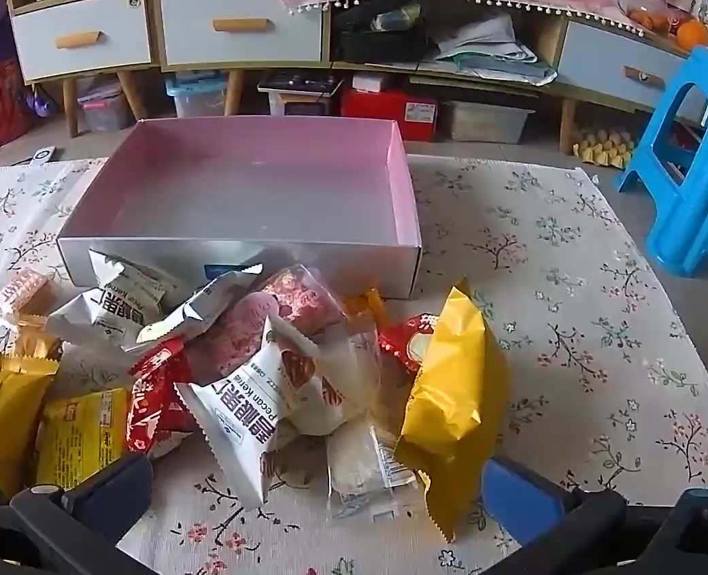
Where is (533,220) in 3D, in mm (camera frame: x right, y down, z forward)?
(168, -64, 451)

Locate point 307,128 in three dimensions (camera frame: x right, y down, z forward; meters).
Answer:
(-0.043, -0.154, 0.471)

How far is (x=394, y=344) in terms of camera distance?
0.282m

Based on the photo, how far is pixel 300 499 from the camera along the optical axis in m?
0.242

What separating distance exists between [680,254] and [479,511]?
0.977 m

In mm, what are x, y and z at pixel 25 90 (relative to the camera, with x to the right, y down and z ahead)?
(-949, -610, 1182)

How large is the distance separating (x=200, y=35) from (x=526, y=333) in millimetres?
1028

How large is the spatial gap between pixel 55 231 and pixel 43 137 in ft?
3.578

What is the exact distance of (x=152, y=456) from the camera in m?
0.236

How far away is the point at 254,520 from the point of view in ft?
0.757

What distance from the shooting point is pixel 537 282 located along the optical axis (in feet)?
1.268

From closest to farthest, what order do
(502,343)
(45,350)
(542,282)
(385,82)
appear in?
(45,350), (502,343), (542,282), (385,82)

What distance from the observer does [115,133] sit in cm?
121.6

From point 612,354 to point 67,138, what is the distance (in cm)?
139.1

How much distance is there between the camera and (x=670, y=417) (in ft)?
0.963

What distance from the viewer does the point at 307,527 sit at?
0.758 ft

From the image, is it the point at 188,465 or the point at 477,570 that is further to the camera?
the point at 188,465

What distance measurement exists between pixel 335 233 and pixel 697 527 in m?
0.357

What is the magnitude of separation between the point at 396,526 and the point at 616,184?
4.018 ft

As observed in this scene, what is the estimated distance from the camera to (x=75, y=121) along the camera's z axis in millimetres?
1192

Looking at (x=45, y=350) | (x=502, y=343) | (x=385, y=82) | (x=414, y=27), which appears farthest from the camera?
(x=385, y=82)

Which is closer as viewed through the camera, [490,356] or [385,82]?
[490,356]

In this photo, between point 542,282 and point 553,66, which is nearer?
point 542,282
